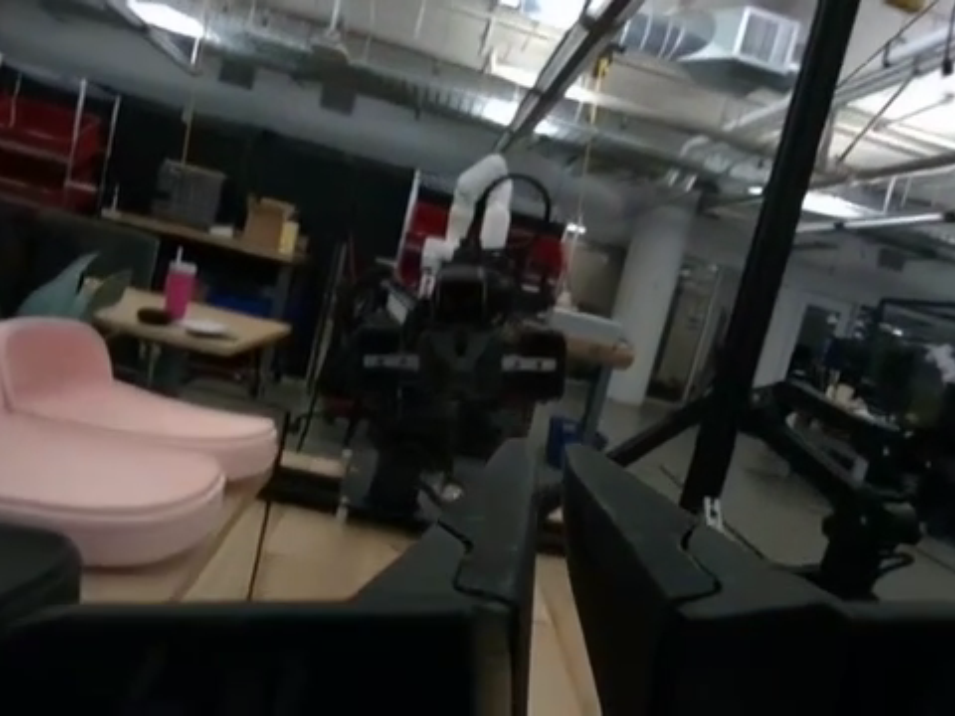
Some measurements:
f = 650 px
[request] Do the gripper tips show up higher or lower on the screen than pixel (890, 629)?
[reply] higher
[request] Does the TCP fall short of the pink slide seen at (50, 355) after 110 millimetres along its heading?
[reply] yes
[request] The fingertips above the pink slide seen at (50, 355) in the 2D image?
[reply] no
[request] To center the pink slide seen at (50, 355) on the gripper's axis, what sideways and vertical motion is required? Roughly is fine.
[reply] left by 27 centimetres, then down by 7 centimetres
